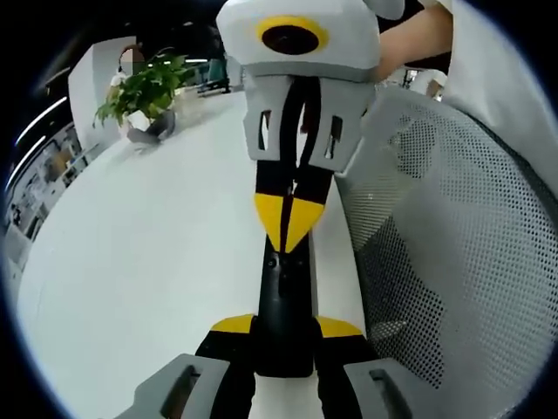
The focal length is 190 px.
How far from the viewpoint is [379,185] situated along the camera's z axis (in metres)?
0.189

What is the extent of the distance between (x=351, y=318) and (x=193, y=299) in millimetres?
129

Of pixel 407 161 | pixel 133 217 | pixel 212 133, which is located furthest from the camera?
pixel 212 133

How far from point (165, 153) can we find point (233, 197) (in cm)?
29.7

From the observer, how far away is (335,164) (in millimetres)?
102

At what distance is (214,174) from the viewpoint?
0.262 m

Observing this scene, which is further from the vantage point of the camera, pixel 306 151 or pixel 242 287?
pixel 242 287

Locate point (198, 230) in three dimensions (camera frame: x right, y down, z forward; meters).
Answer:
(-0.099, 0.006, 0.185)

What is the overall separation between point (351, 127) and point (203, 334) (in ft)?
0.572

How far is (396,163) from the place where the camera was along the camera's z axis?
16.9 cm

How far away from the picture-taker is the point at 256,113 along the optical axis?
9.9 cm

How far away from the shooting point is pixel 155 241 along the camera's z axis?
0.569 ft

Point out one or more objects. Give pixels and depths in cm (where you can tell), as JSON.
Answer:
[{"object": "slim black remote control", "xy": [283, 292], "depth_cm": 12.3}, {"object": "potted plant", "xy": [145, 96]}]

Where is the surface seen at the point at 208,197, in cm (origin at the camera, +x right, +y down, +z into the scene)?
(-10.4, -3.4, 22.3)

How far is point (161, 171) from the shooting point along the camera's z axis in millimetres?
284

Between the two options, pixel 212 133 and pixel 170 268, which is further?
pixel 212 133

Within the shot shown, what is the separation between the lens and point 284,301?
119mm

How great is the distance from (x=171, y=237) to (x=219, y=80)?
1.887m
